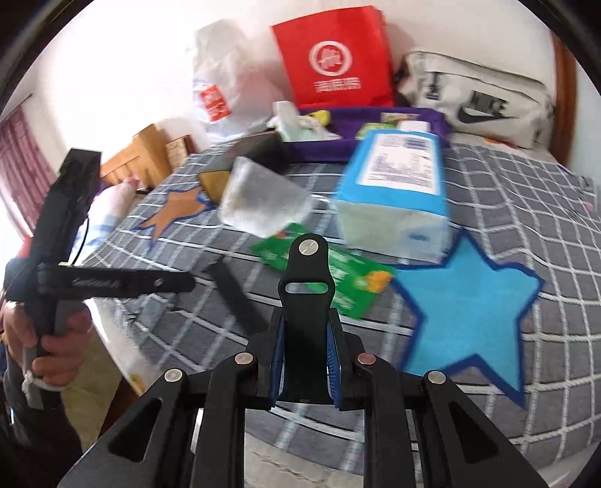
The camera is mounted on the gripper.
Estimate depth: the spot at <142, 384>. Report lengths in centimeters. 15.5 cm
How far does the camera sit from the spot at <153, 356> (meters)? 0.170 m
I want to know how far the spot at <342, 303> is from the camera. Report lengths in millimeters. 167 mm
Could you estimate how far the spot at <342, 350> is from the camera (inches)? 3.2 in
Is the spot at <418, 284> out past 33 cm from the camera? no
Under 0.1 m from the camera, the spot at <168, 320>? no
